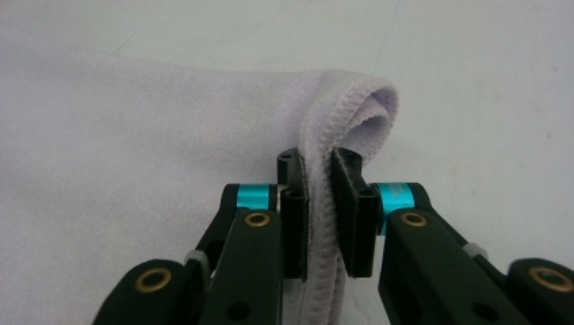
From where the picture was taken, the surface at (x=102, y=122) is about 19.0 centimeters away.
The surface at (x=482, y=155) is farther from the camera than the surface at (x=320, y=152) by 4.5 centimeters.
The image puts the surface at (x=198, y=126) at a depth of 17.5 centimeters.
The surface at (x=260, y=191) lies at roughly 8.4 centimeters from the camera.
Relative to the camera, the surface at (x=553, y=126) sits at a depth of 15.3 centimeters.
The distance between the camera and the surface at (x=475, y=27) comes out to 20.5 centimeters.
